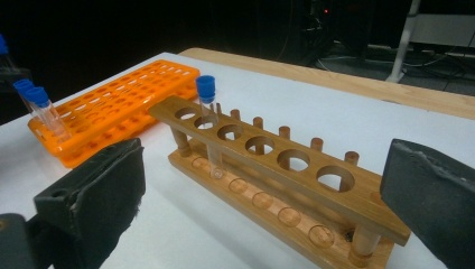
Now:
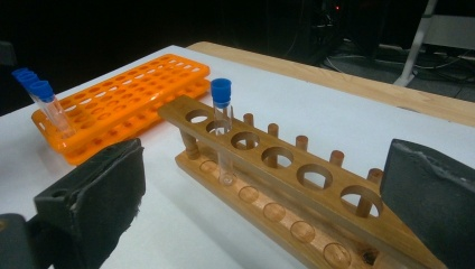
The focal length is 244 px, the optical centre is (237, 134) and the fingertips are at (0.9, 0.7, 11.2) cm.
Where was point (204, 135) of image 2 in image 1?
[192, 129]
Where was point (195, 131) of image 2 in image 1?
[184, 127]
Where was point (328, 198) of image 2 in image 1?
[305, 178]
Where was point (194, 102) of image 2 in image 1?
[183, 101]
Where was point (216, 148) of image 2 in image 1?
[204, 141]
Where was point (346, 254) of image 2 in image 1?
[330, 235]
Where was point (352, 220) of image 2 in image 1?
[326, 194]
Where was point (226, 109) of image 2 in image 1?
[212, 105]
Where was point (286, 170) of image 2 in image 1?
[267, 156]
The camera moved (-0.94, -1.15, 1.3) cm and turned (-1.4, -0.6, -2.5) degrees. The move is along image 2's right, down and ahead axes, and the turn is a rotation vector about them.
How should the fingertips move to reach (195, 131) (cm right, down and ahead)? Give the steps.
Same point in image 1: (184, 127)
Lens distortion: small
With the camera's turn undone = (184, 127) rotated by (1.4, 0.6, 2.5) degrees = (187, 119)
Parallax in y = 119 - 131 = -12 px
Pixels from centre = 119 - 134 = -15 px
Depth = (focal length * move down - pixels from centre * move ahead) / parallax = (244 * (-1.15) - (-15) * 1.3) / (-12) = (-280.6 - (-19.5)) / (-12) = -261.1 / (-12) = 21.8 cm
Right of the camera = (x - centre x) * depth / focal length = (195 - 237) * 21.8 / 244 = -3.8 cm
Down from the camera = (y - centre y) * depth / focal length = (131 - 134) * 21.8 / 244 = -0.3 cm
From the fingertips = (right, down, depth) - fingertips = (-3.8, -0.3, 21.8) - (0.9, 0.7, 11.2) = (-4.7, -1.0, 10.6) cm
Between the fingers? no
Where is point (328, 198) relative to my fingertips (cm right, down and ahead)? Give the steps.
Same point in image 1: (305, 178)
Lens distortion: small
With the camera's turn undone = (305, 178) rotated by (1.4, 0.6, 2.5) degrees = (306, 175)
Parallax in y = 175 - 198 = -23 px
Pixels from centre = 175 - 134 = 41 px
Depth = (focal length * move down - pixels from centre * move ahead) / parallax = (244 * (-1.15) - 41 * 1.3) / (-23) = (-280.6 - 53.3) / (-23) = -333.9 / (-23) = 14.5 cm
Right of the camera = (x - centre x) * depth / focal length = (328 - 237) * 14.5 / 244 = 5.4 cm
Down from the camera = (y - centre y) * depth / focal length = (198 - 134) * 14.5 / 244 = 3.8 cm
From the fingertips = (right, down, depth) - fingertips = (5.4, 3.8, 14.5) - (0.9, 0.7, 11.2) = (4.5, 3.1, 3.3) cm
Between the fingers? no
